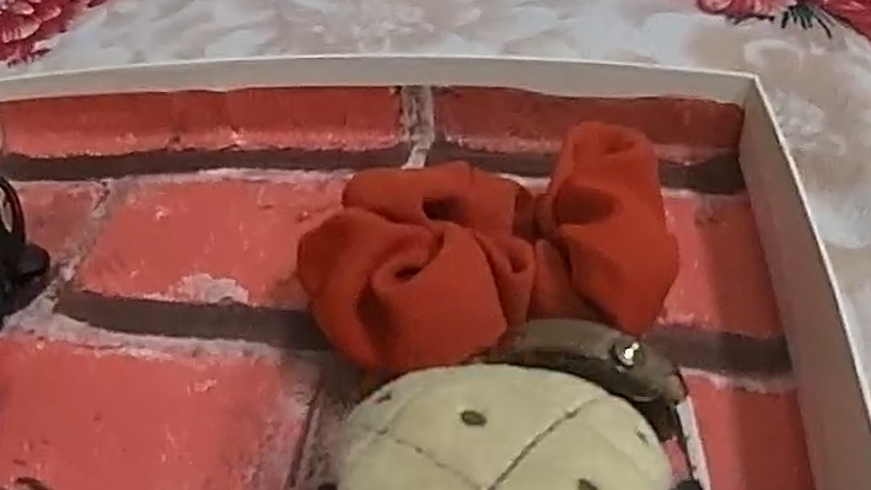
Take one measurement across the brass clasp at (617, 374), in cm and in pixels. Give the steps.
True size ≈ 3.6 cm
Edge pixels: (519, 330), (680, 403)
Size in pixels = √((680 − 519)² + (403 − 330)²) = 177 px
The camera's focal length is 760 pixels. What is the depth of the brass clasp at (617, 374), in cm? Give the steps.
Depth = focal length × true size ÷ size in pixels = 760 × 3.6 ÷ 177 = 15.5 cm
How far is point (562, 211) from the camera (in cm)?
18.9
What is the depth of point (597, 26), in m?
0.338
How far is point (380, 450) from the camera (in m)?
0.110
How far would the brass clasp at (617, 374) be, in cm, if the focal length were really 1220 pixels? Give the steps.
Depth = focal length × true size ÷ size in pixels = 1220 × 3.6 ÷ 177 = 24.8 cm
